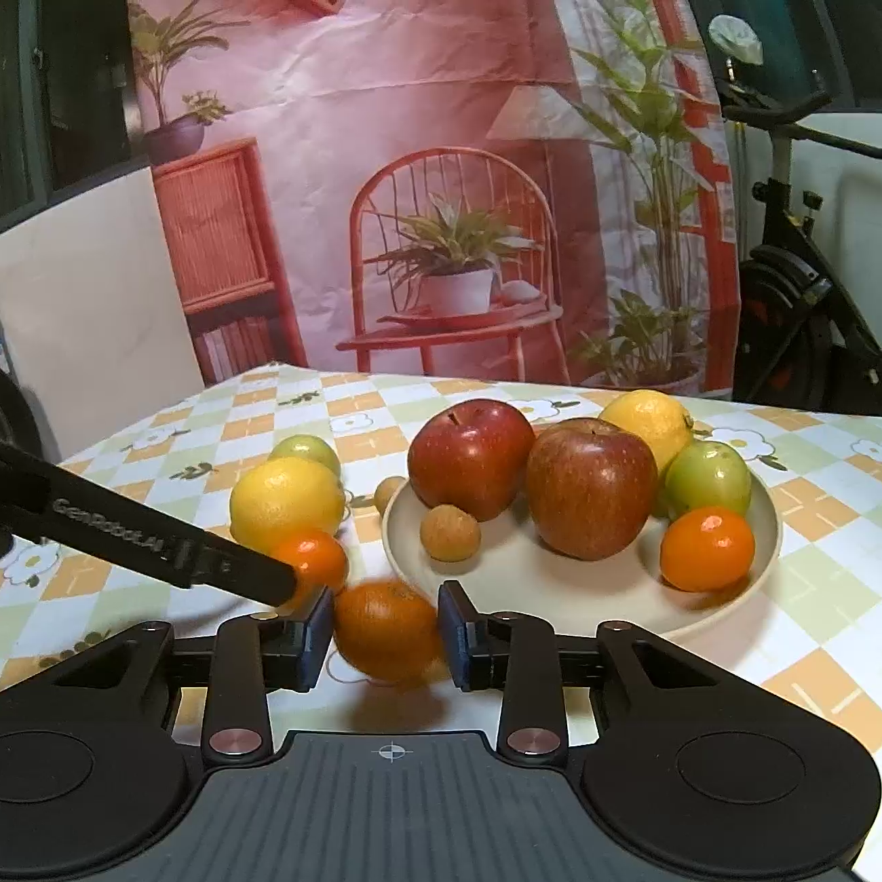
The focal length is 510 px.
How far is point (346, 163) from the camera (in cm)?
78.9
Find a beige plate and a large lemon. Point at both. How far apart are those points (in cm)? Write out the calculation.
Beige plate: at (516, 574), depth ≈ 22.5 cm
Large lemon: at (290, 494), depth ≈ 24.9 cm
Offset in the image plane ≈ 11.3 cm
Depth offset = 24.9 − 22.5 = 2.4 cm
Total distance = √(offset in the image plane² + depth offset²) = √(11.3² + 2.4²) = 11.6 cm
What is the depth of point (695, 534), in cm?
17.5
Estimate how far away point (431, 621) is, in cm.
13.6
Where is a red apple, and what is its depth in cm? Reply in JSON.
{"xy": [467, 457], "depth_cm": 23.7}
